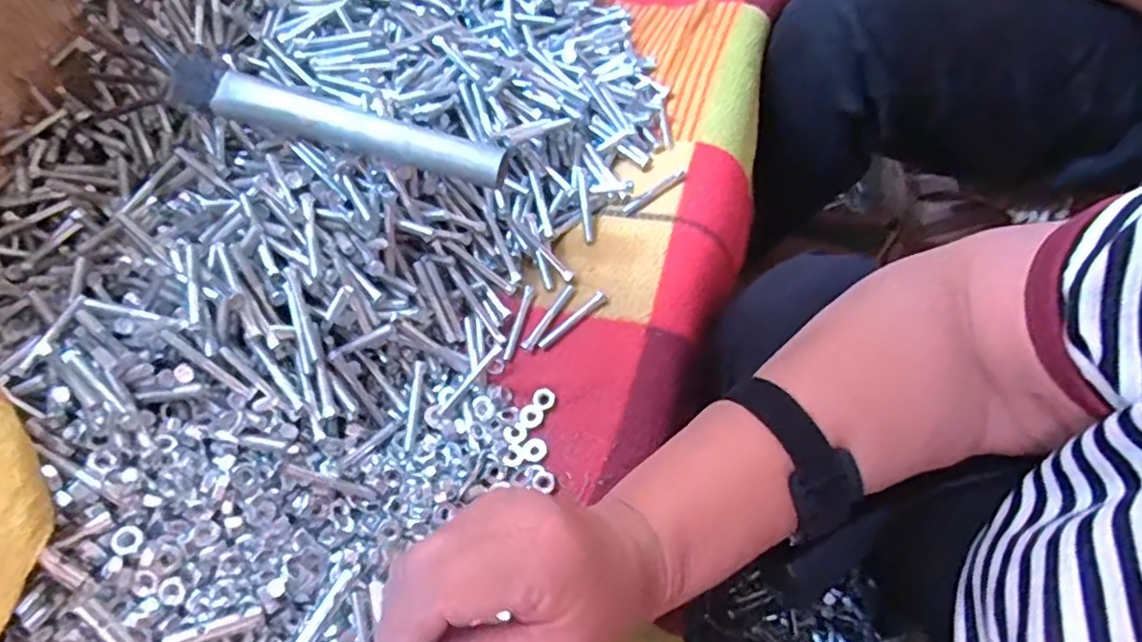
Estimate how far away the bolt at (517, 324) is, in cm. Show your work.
Endpoints: (531, 286), (506, 362)
Real size ≈ 5.5 cm
Size in the image = √((531 − 506)² + (362 − 286)²) = 80 px
Focal length ≈ 650 px
Distance from the camera = focal length × real size / size in the image = 650 × 5.5 / 80 = 44.7 cm
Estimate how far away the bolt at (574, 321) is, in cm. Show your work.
Endpoints: (541, 349), (605, 294)
Real size ≈ 5.7 cm
Size in the image = √((605 − 541)² + (349 − 294)²) = 84 px
Distance from the camera = focal length × real size / size in the image = 650 × 5.7 / 84 = 44.1 cm
